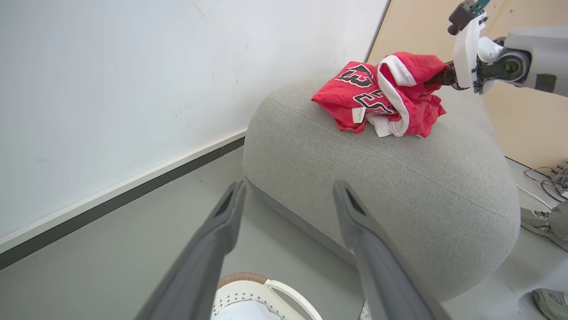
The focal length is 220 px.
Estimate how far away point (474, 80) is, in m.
0.30
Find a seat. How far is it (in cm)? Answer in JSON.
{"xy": [399, 186], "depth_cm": 36.1}
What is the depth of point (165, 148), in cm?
57.3
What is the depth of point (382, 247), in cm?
6.8
